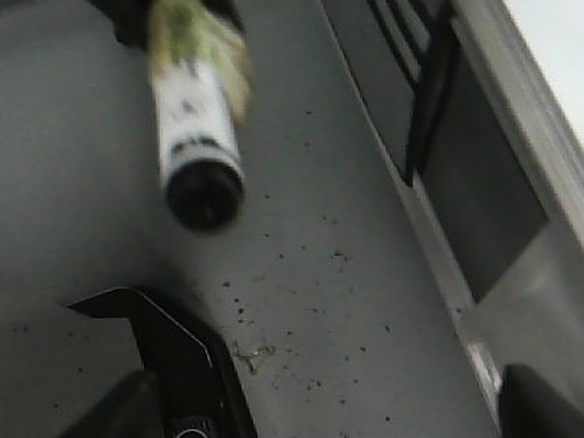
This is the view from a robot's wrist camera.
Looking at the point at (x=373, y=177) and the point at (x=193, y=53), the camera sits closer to the point at (x=193, y=53).
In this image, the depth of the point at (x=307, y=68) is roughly 120.9cm.
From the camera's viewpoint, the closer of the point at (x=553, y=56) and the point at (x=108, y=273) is the point at (x=553, y=56).
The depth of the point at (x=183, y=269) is 110.9cm.
